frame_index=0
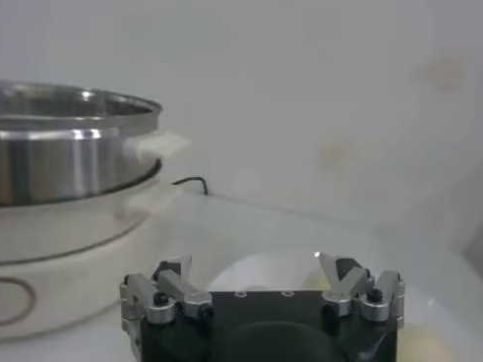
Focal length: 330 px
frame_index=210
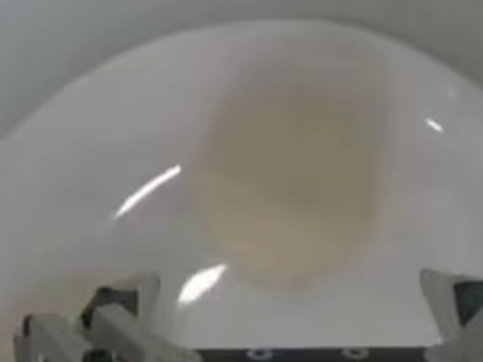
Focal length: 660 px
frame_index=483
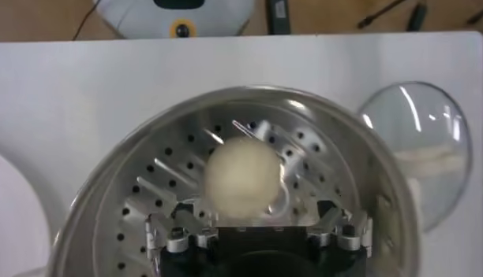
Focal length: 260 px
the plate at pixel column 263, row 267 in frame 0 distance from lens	48.1 cm
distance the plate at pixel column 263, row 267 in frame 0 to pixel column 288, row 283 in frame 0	4.2 cm
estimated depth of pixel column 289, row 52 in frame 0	61.7 cm
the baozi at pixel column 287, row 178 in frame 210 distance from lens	30.0 cm
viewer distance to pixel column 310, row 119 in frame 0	63.0 cm
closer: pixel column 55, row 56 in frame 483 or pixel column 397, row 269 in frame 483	pixel column 397, row 269 in frame 483
